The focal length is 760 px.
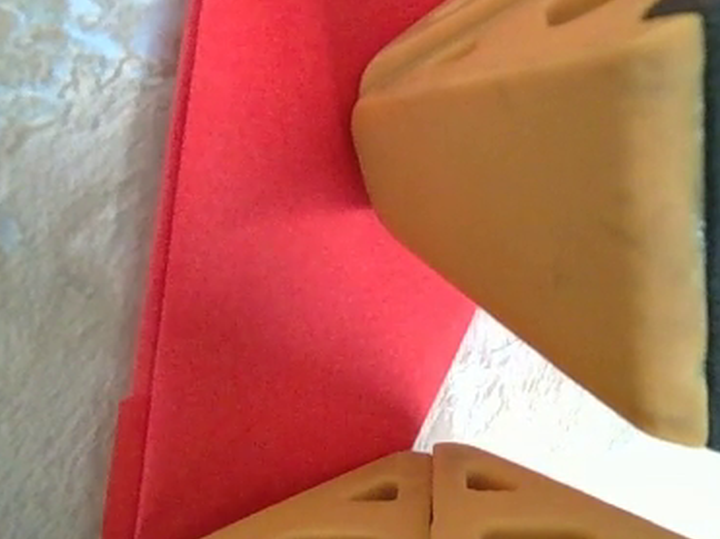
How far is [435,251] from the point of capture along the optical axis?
0.239 feet

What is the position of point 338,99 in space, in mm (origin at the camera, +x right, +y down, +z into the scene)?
(-2, -17, 75)

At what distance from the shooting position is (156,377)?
7.2 cm

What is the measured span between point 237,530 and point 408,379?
26 mm

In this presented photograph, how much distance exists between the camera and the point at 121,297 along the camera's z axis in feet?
0.229

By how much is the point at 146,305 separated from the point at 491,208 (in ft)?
0.107

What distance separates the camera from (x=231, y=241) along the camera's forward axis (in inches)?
2.86

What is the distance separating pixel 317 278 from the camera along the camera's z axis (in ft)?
0.261

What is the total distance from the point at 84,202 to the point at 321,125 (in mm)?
23

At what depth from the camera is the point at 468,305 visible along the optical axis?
9.4 centimetres

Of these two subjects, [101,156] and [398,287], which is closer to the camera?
[101,156]

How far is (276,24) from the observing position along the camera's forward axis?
69 mm

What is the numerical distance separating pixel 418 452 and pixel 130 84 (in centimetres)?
5.3

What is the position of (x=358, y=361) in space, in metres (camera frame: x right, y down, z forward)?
(0.000, 0.010, 0.086)

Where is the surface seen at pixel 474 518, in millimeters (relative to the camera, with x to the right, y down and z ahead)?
(11, 24, 74)

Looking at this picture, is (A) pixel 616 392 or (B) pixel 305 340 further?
(B) pixel 305 340

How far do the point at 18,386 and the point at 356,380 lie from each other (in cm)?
3.5

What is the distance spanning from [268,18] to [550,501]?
54 mm

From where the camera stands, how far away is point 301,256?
7.8 cm

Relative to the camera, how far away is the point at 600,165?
50 mm
